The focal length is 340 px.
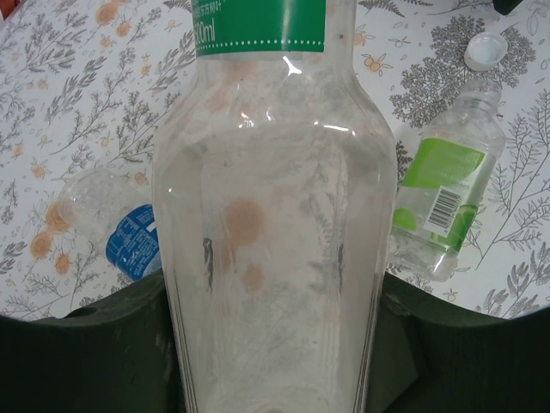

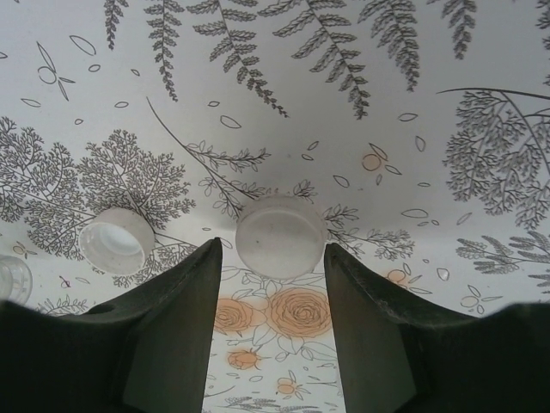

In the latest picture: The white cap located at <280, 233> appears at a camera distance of 14.2 cm.
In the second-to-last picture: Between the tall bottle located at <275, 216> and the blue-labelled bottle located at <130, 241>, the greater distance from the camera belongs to the blue-labelled bottle.
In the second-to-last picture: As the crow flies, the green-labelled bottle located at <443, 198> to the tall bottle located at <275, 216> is 20.5 cm.
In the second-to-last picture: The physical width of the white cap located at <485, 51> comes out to 3.7 cm.
